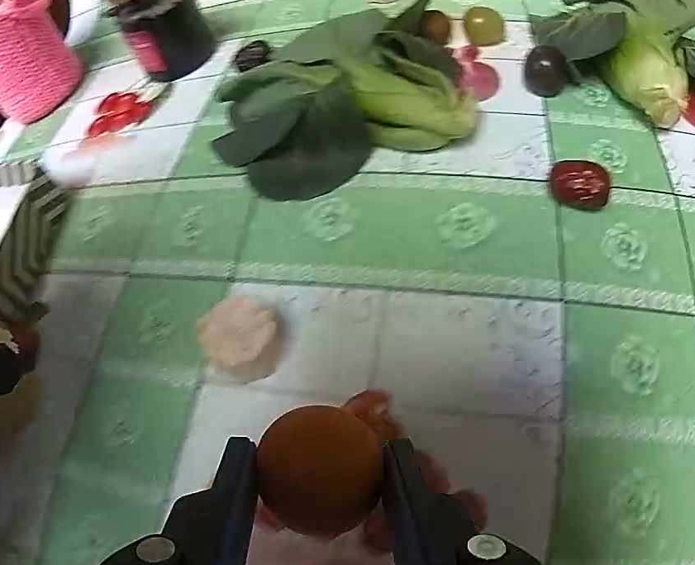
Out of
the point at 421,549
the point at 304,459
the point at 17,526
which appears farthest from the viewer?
the point at 17,526

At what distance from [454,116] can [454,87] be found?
0.016 metres

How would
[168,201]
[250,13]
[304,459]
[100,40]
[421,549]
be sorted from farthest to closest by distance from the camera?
[100,40], [250,13], [168,201], [304,459], [421,549]

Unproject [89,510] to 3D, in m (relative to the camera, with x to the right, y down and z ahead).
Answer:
(-0.103, 0.090, 0.171)

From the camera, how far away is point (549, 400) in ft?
0.527

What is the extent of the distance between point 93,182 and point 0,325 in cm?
10.4

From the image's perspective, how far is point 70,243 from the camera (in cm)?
25.3

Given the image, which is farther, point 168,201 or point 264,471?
point 168,201

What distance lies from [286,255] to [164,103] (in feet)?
0.550

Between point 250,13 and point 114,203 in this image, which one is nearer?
point 114,203

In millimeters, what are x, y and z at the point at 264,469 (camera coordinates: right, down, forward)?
(-19, 42, 108)

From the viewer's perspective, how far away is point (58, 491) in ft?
0.582

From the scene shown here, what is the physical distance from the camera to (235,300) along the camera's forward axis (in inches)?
7.31

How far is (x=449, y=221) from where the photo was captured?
20.7cm

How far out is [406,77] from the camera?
228mm

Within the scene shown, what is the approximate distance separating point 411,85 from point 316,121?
4.6 cm

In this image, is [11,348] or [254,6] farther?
[254,6]

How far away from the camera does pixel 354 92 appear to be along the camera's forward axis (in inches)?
8.45

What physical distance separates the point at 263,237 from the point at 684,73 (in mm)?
226

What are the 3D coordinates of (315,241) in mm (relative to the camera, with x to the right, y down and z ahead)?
(-14, -17, 215)

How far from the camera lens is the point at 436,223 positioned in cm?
20.8

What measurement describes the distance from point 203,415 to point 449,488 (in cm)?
9.5

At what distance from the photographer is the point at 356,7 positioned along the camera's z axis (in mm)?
323
